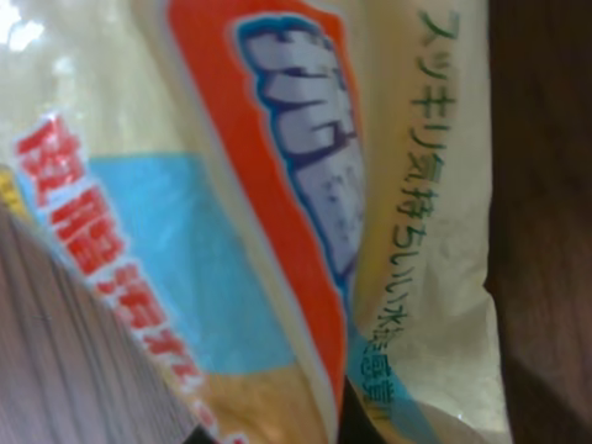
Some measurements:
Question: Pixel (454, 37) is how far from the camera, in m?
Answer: 0.110

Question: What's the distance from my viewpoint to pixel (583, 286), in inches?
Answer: 4.5

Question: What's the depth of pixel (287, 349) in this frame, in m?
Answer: 0.065

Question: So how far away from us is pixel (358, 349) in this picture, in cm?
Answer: 11.5

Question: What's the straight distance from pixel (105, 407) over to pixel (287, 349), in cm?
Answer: 10.4

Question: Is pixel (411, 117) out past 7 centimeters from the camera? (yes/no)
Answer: Yes

